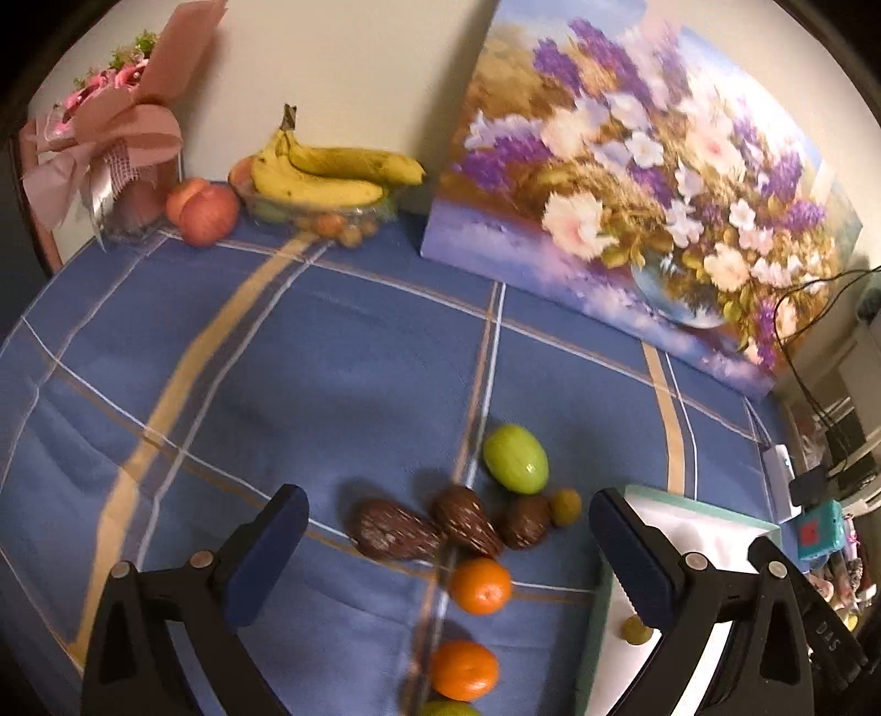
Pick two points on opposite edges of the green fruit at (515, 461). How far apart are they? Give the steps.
Actual size ≈ 3.7 cm
Edges: (497, 480), (537, 440)
Size in pixels = √((537 - 497)² + (480 - 440)²) = 57 px
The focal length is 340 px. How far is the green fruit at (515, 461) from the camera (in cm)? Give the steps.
Distance from the camera = focal length × actual size / size in pixels = 340 × 3.7 / 57 = 22.1 cm
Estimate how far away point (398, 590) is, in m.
0.17
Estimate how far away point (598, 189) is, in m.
0.27
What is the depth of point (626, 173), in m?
0.25
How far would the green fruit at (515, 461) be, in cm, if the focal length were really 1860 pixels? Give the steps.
Distance from the camera = focal length × actual size / size in pixels = 1860 × 3.7 / 57 = 120.7 cm
